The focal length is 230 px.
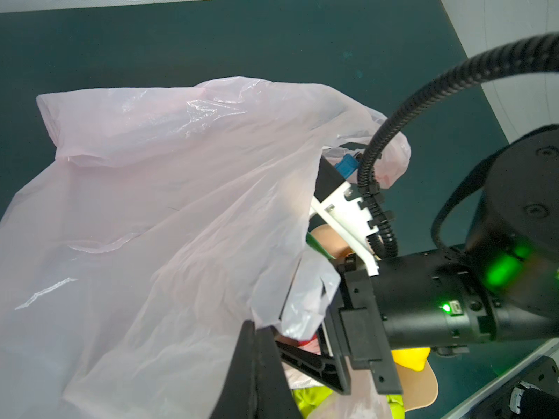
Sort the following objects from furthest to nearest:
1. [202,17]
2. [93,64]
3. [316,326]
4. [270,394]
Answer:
[202,17], [93,64], [316,326], [270,394]

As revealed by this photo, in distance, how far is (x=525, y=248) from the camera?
118mm

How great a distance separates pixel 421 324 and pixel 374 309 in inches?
1.29

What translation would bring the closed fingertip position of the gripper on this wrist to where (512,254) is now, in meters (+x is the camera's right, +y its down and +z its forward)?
(0.120, -0.029, 0.030)

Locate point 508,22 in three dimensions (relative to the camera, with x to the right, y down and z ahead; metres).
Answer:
(0.472, -0.365, 0.535)

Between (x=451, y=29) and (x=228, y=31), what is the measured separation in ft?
1.69

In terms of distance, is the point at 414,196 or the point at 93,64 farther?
the point at 414,196

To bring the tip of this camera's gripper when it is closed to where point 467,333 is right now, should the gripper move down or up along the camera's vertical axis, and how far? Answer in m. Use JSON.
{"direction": "down", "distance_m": 0.022}

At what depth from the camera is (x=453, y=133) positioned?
51.1cm

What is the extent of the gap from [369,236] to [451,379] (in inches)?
15.43

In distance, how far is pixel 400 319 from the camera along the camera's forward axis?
0.16 metres

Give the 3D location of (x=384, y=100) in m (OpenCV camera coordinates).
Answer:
(0.196, -0.196, 0.467)

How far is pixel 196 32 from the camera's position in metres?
0.36

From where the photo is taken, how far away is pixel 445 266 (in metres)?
0.17

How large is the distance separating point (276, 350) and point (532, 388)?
58.8cm

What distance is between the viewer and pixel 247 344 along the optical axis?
0.08 metres

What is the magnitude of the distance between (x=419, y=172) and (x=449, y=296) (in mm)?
358

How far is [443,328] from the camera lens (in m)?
0.16

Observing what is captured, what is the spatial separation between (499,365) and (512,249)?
47.9cm

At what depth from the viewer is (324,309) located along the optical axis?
0.481ft

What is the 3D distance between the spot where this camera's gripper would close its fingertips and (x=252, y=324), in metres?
0.008

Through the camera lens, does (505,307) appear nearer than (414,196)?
Yes

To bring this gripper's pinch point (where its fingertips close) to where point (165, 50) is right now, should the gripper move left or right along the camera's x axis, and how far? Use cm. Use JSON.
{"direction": "left", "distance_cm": 16.8}

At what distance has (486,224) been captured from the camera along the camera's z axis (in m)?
0.13

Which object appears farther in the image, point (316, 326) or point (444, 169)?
point (444, 169)

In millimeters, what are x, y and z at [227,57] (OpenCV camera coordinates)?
(-88, -235, 375)

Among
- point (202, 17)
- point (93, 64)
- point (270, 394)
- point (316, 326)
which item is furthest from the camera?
point (202, 17)
